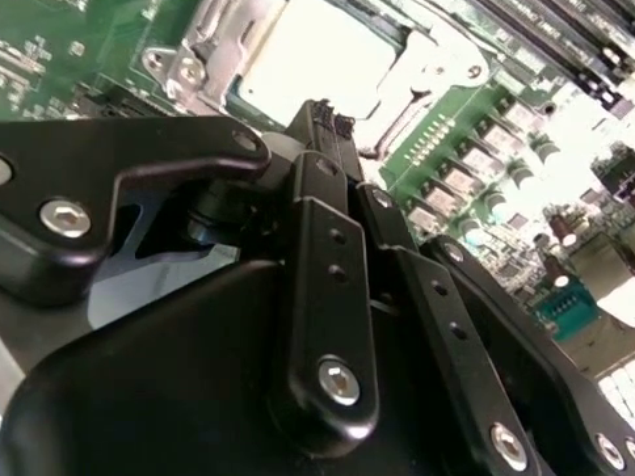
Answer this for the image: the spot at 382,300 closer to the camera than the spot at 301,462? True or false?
false
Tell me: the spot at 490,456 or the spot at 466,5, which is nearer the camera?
spot at 490,456
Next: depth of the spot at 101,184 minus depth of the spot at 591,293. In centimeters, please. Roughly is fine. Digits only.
-13
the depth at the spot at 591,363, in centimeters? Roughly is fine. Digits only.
23
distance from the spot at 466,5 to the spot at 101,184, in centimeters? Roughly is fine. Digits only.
14
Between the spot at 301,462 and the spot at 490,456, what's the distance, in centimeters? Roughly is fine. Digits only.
3
